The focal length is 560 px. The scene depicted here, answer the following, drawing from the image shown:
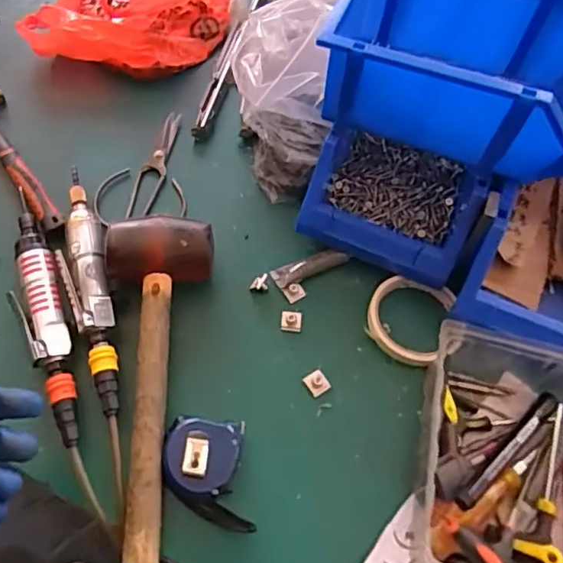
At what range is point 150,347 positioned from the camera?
0.54m

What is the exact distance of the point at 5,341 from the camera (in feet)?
2.00

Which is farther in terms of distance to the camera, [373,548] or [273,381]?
[273,381]

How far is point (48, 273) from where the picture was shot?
57.6 centimetres

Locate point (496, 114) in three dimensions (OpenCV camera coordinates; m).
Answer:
(0.178, -0.142, 0.487)

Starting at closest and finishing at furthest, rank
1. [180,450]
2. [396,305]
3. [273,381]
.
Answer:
[180,450]
[273,381]
[396,305]

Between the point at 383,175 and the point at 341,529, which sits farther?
the point at 383,175

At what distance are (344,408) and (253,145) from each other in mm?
325

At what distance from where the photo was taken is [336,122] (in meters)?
0.57

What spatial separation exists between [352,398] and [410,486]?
3.30 inches

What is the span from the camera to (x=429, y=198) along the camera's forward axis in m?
0.64

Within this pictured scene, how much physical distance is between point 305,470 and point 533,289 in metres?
0.29

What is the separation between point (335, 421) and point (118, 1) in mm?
671

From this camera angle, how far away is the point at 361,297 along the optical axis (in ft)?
2.02

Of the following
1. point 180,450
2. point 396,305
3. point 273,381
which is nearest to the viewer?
point 180,450

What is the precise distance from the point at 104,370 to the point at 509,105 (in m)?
0.42

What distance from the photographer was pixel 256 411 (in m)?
0.58

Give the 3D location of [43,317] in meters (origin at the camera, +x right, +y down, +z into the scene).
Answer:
(-0.237, 0.035, 0.546)

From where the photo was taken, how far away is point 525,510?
0.55 m

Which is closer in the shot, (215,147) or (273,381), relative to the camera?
(273,381)

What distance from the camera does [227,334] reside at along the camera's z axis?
0.60m

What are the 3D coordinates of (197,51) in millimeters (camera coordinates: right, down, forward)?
(-117, -323, 745)

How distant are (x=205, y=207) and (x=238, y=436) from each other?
265 mm
